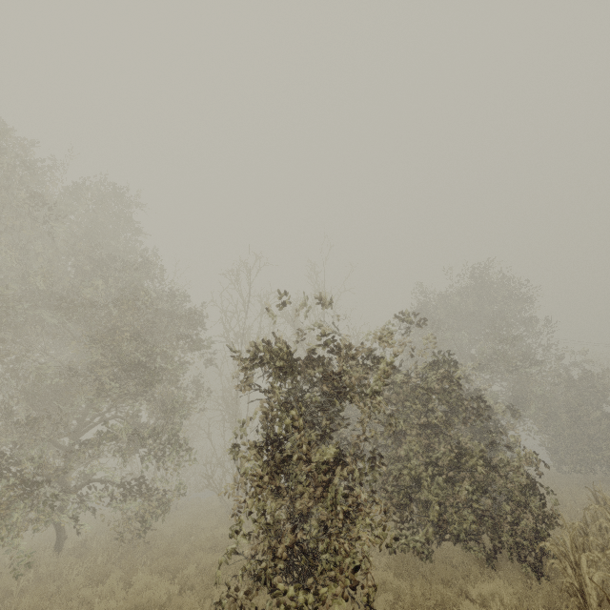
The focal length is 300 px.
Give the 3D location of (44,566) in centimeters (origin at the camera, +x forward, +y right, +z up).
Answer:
(899, -769, -771)

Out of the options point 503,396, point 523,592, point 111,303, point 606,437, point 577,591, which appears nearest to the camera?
point 577,591

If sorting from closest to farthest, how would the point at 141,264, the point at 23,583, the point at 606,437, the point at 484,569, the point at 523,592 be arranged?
1. the point at 523,592
2. the point at 484,569
3. the point at 23,583
4. the point at 141,264
5. the point at 606,437

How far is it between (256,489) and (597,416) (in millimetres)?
21180

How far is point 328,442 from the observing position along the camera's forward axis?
582 centimetres

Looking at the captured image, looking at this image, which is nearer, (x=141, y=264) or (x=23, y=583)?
(x=23, y=583)

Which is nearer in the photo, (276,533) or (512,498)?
(276,533)

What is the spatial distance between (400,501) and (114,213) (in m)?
17.6

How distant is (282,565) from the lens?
14.3ft

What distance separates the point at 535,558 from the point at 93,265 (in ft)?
53.9

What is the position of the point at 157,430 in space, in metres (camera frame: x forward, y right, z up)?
(10.32, -4.98, -4.24)

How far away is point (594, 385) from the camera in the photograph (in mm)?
16844

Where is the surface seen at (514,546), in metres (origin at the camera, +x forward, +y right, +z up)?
(7.14, 4.90, -5.66)

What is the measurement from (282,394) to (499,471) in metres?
5.95

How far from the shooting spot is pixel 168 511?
10.9 m

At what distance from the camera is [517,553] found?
7.02m

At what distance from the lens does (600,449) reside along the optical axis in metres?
17.0

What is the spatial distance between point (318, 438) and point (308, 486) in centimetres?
78

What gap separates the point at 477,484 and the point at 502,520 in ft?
2.98

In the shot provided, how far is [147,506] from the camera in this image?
10.5m

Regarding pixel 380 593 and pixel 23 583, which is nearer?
pixel 380 593

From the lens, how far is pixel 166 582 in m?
7.28

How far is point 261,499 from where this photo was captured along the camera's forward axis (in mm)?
4918
